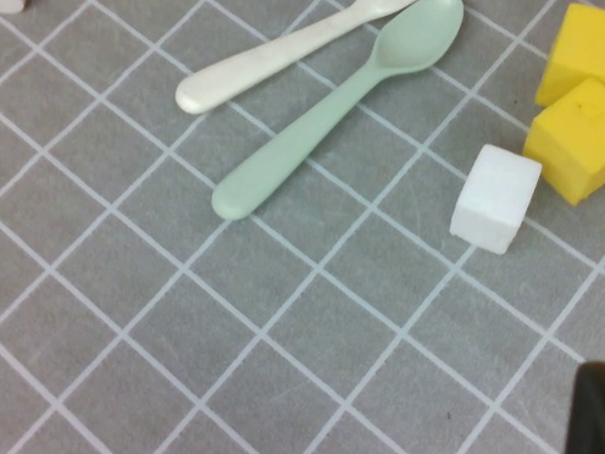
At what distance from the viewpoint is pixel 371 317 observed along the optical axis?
0.329 metres

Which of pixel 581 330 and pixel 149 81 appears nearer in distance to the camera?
pixel 581 330

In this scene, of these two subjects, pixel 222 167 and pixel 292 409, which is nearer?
pixel 292 409

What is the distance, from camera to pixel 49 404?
0.329 metres

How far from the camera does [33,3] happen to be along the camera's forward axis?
0.406 metres

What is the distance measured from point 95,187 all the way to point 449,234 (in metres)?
0.171

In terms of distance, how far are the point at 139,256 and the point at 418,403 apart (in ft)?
0.471

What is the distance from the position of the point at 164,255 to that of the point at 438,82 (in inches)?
6.27

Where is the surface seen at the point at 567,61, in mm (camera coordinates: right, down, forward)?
(118, -74, 327)

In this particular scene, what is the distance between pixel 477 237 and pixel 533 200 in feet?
0.121

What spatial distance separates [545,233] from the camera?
336mm

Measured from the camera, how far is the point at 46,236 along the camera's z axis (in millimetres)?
357

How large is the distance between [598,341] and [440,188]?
9.7 centimetres

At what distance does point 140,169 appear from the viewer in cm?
36.5

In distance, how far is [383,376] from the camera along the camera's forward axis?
32.0cm

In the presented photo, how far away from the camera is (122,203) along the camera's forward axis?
0.359 metres

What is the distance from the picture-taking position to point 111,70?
15.23 inches

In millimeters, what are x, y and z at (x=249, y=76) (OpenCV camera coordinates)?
(-26, -75, 370)

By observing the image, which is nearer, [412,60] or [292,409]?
[292,409]

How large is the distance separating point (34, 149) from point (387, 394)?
209 millimetres

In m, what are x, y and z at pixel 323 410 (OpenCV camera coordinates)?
(0.009, 0.079, 0.318)
